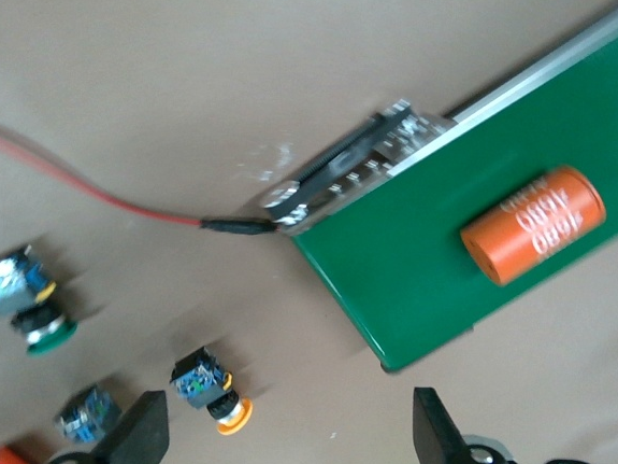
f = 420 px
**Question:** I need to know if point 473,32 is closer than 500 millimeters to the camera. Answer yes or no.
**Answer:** yes

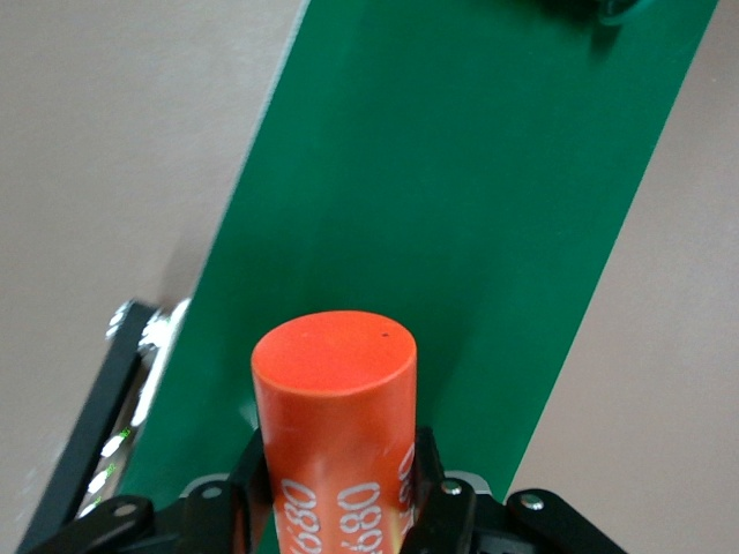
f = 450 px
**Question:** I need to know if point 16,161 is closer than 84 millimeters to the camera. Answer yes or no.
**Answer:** no

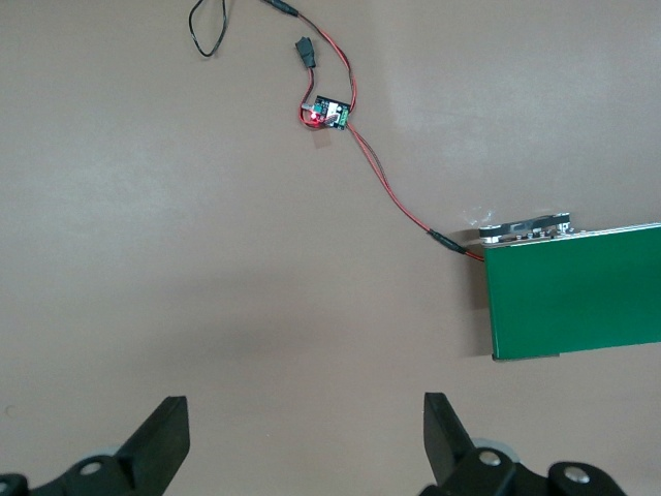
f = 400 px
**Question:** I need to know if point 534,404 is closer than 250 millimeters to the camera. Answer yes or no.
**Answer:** no

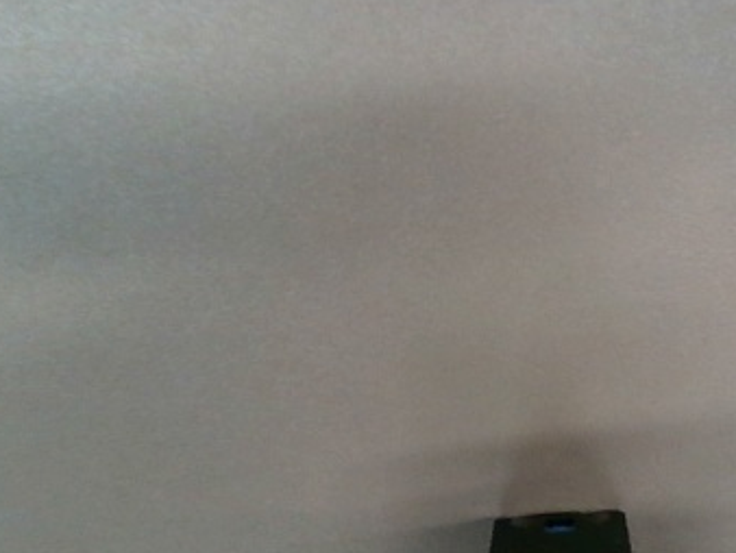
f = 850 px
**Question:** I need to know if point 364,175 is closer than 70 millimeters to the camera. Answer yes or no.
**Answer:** no

